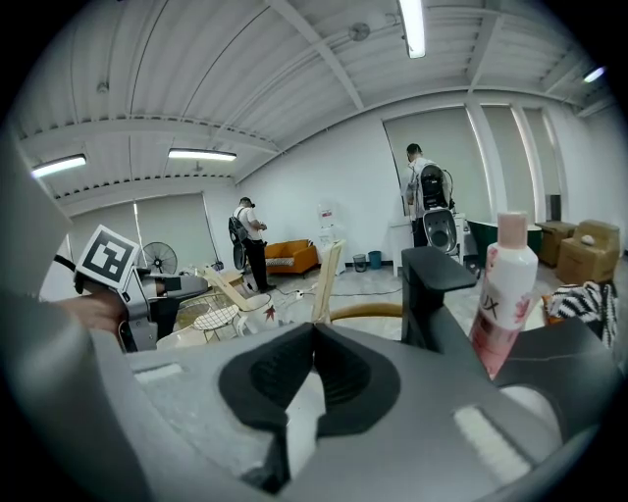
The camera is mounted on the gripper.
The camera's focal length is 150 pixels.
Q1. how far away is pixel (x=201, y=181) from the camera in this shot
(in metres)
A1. 3.29

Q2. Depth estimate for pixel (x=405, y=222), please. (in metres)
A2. 1.82

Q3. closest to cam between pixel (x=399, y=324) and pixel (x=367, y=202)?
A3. pixel (x=399, y=324)

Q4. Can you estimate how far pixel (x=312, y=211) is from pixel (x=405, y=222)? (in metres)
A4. 1.90

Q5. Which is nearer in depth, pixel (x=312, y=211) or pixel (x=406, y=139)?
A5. pixel (x=406, y=139)

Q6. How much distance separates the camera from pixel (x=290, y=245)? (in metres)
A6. 3.41

